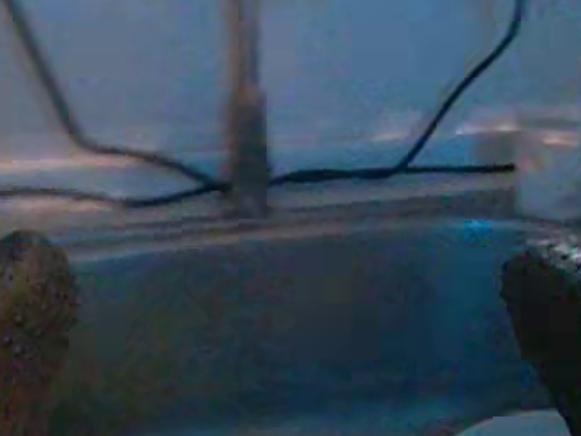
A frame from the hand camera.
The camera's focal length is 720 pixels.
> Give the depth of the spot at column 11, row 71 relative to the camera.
~18.8 inches.
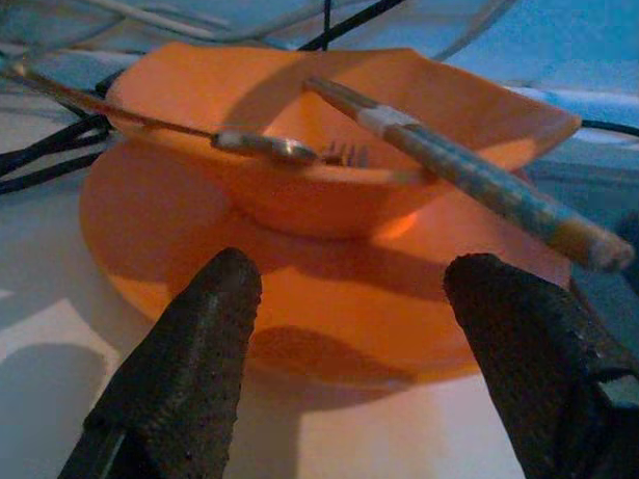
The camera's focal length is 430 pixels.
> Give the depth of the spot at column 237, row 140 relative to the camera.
~3.9 inches.
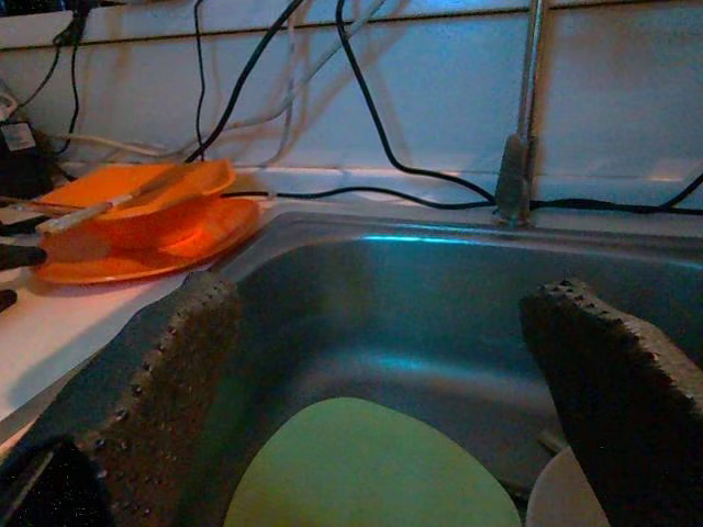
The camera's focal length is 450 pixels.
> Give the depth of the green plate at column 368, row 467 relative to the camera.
~14.8 inches.
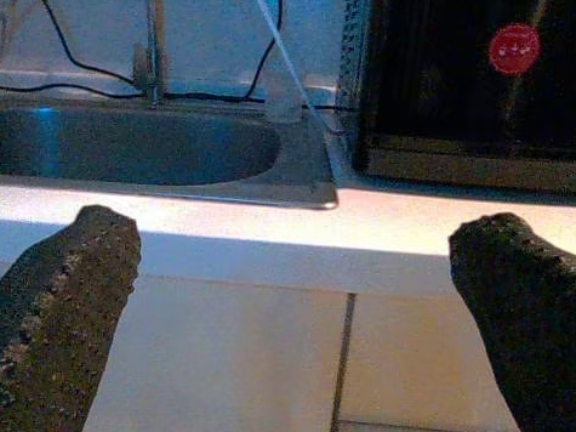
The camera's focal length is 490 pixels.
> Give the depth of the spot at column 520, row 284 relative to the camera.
~3.3 inches.
